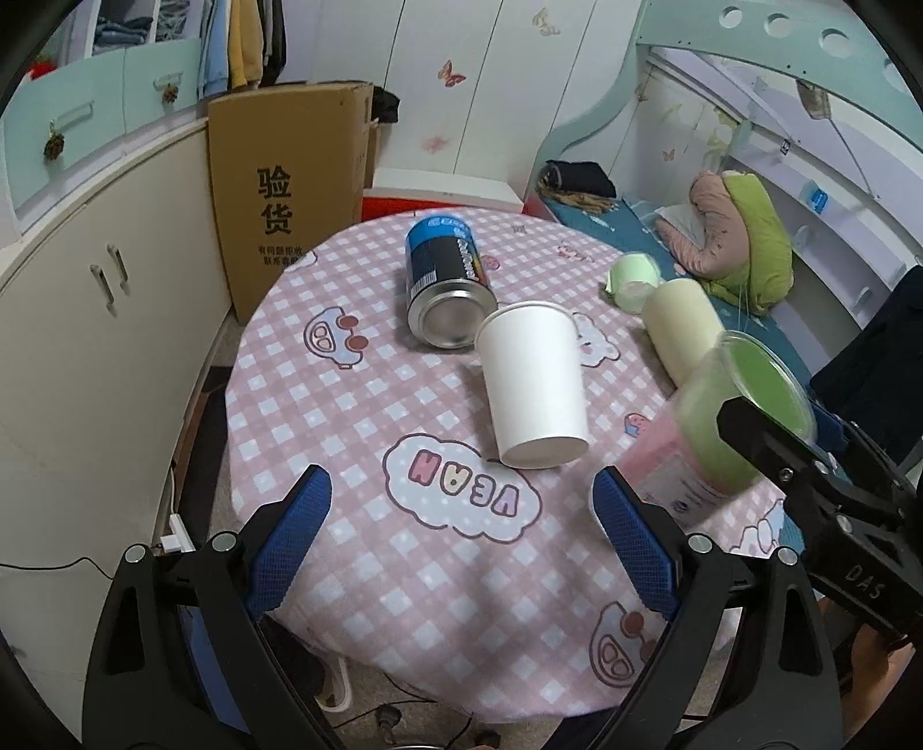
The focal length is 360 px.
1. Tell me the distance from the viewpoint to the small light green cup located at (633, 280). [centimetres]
33.9
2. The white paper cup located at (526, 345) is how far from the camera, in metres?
0.204
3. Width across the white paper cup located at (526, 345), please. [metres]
0.057
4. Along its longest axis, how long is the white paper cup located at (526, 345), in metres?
0.102
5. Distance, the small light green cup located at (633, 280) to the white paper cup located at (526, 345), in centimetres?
21.5
